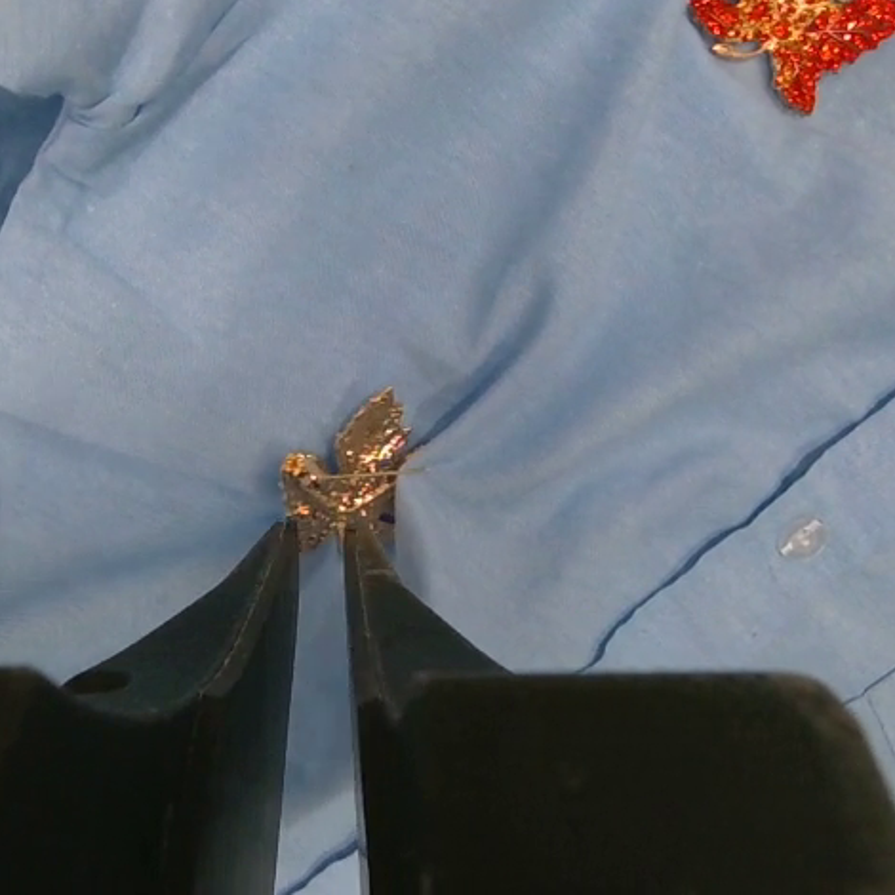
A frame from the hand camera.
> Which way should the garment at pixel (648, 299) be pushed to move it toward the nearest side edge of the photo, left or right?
Right.
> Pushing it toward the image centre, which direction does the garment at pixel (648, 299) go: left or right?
Left.
